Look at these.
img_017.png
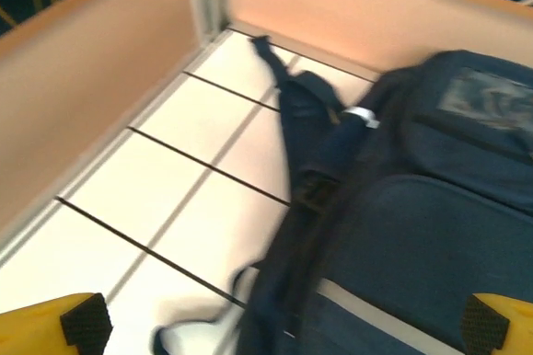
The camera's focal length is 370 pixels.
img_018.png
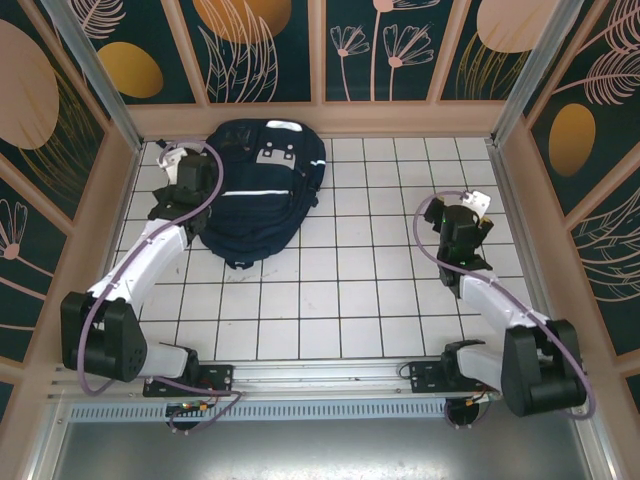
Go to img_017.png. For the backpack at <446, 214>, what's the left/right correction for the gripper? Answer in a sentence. The arm's lateral step to align the jaws with the backpack at <446, 214> is 104 mm to the right.
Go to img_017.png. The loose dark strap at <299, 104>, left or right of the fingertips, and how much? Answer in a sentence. For the fingers to line up with the loose dark strap at <299, 104>, the hand should shift 18 mm to the right.
